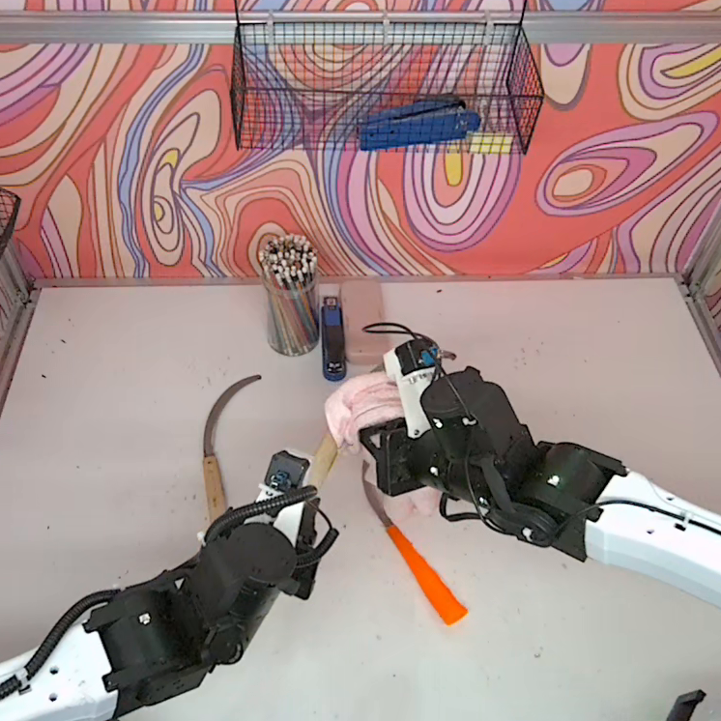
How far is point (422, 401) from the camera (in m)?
0.605
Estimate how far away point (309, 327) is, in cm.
109.6
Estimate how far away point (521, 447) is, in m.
0.593
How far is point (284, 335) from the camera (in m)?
1.093
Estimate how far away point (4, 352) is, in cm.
118.9
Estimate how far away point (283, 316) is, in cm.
106.6
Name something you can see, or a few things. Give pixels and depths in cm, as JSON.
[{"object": "blue stapler", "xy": [332, 316], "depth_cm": 114.0}, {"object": "cup of coloured pencils", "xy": [292, 311], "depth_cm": 105.1}]
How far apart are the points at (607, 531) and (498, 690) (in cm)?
39.2
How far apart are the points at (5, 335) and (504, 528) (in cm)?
95.9
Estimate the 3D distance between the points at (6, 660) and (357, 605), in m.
0.470
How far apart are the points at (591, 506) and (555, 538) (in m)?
0.043
